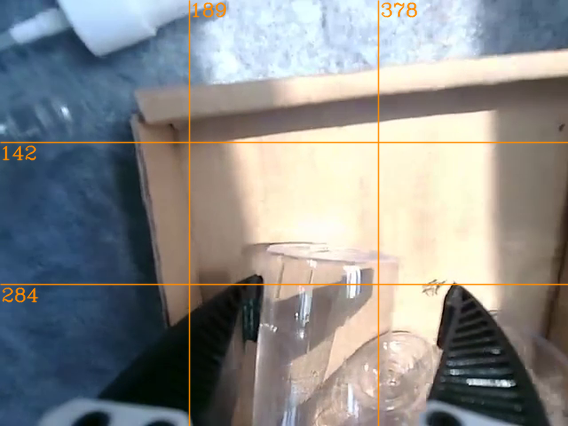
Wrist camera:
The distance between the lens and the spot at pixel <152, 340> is 147 mm.
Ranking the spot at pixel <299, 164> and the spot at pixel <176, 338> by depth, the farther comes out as the spot at pixel <299, 164>.
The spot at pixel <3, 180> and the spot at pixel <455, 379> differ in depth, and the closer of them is the spot at pixel <455, 379>.
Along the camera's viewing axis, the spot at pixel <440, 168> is 141 mm out.
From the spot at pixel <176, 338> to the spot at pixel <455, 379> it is 63 mm.
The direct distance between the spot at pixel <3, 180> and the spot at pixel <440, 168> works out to 142 mm.
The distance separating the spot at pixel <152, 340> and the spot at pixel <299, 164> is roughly 84 mm.
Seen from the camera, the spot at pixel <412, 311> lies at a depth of 159 mm.
